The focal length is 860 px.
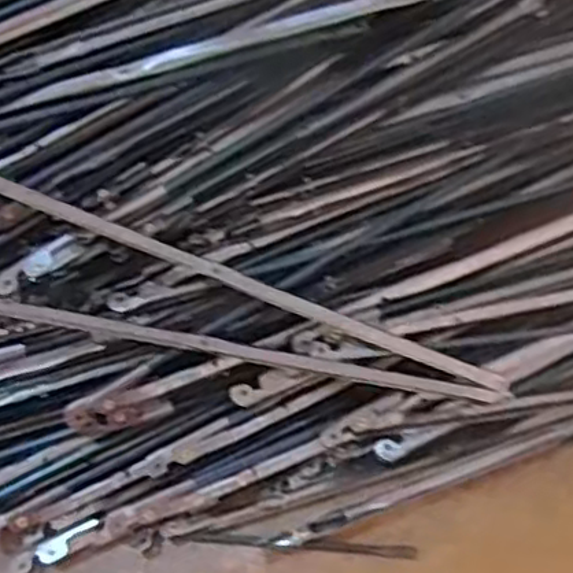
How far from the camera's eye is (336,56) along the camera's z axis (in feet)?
0.86

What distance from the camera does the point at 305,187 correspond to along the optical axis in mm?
262

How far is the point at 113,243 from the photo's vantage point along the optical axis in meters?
0.24

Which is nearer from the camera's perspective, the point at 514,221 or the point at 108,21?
the point at 108,21

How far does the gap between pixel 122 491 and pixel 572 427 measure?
13.8 cm

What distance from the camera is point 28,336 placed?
25.5 cm

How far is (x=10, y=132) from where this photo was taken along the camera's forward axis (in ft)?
0.79

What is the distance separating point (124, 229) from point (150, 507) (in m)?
0.08

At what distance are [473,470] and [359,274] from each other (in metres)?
0.07

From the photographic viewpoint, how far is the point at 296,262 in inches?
10.12

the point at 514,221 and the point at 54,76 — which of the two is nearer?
the point at 54,76

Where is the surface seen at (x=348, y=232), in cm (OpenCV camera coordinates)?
(1.9, -1.6, 26.5)

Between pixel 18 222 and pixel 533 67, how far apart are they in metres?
0.17

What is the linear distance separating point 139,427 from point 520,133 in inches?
5.97

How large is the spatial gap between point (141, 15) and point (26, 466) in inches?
5.38

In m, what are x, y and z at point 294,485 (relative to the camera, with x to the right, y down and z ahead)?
(0.002, 0.060, 0.257)

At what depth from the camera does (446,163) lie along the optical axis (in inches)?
10.76

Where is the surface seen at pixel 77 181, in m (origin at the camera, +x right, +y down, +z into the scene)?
(-0.059, -0.030, 0.245)

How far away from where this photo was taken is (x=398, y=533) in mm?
253

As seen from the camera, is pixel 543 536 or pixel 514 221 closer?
pixel 543 536

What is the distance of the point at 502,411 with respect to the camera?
0.25 m
